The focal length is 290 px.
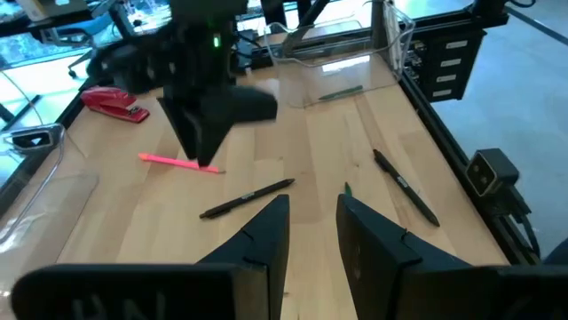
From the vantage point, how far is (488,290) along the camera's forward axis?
37 mm

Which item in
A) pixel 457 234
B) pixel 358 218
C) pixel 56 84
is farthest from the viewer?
pixel 56 84

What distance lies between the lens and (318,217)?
1.264 feet

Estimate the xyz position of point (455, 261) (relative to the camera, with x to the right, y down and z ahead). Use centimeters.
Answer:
(3.7, 2.1, 6.2)

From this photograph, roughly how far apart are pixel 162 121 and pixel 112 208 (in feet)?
0.724

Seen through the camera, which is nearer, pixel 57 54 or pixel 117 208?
pixel 117 208

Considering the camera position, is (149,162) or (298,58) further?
(298,58)

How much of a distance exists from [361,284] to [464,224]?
333mm

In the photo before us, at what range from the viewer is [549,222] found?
3.892ft

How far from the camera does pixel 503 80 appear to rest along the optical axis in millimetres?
1901

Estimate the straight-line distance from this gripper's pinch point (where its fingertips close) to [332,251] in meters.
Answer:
0.259

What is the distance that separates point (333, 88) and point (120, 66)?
0.426 m

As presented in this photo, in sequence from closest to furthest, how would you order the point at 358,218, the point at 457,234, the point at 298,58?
1. the point at 358,218
2. the point at 457,234
3. the point at 298,58

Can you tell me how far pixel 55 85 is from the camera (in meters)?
2.869

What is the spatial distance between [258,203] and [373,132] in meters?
0.226

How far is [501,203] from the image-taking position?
1.098 ft

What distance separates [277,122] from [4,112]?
3.212 m

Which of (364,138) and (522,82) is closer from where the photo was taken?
(364,138)

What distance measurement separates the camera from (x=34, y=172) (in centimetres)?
54.9

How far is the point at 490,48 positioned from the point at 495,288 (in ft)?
9.258

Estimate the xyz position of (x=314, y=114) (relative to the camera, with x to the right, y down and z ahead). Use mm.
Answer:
(52, -91, 540)

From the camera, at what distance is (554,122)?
5.158 feet

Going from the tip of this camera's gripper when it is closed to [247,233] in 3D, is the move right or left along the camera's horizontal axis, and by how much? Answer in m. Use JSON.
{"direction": "left", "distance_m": 0.020}

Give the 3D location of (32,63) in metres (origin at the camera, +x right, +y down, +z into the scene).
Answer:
(-2.820, -1.098, 3.154)

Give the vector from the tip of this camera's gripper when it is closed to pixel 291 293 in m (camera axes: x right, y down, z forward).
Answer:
(-0.005, 0.128, 0.212)

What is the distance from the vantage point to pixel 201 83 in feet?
0.888

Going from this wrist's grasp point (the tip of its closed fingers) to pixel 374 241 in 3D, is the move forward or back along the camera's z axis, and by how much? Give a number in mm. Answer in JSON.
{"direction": "back", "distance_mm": 39}
